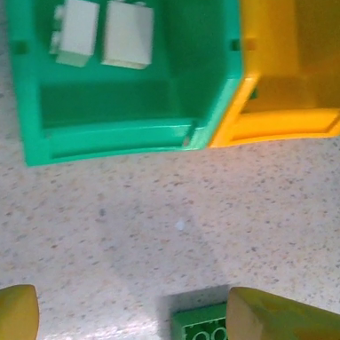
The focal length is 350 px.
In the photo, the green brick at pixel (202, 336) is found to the right of the gripper.
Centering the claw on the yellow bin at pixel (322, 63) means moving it 15 cm to the right and 3 cm up.
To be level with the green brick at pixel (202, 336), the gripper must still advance 11 cm.
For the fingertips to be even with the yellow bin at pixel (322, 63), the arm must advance 22 cm.
